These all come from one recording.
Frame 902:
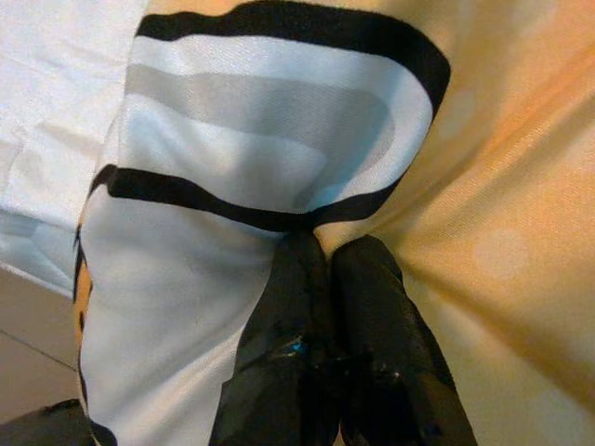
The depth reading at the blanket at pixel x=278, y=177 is 7.7 cm.
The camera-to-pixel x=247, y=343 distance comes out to 6.5 cm.
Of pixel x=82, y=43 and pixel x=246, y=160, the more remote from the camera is pixel x=82, y=43.
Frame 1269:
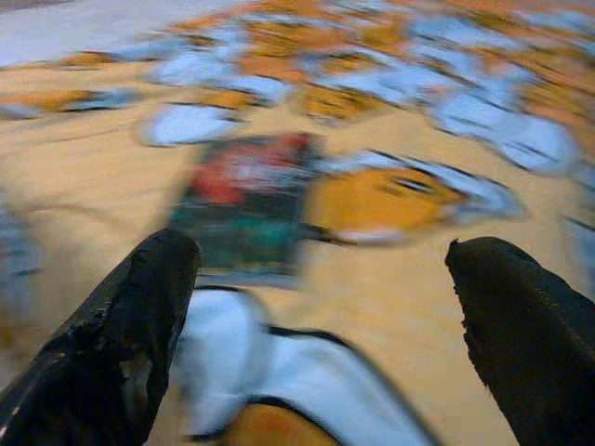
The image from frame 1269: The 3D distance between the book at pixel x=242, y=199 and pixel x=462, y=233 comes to 19.6 cm.
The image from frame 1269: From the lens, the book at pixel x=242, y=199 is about 35.9 cm away.
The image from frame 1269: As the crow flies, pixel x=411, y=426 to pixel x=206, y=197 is 25.9 cm.
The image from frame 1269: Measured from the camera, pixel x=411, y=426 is 21.8 cm away.
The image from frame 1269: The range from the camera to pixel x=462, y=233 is 31.1 cm.
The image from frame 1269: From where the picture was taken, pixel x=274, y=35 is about 83.1 cm away.
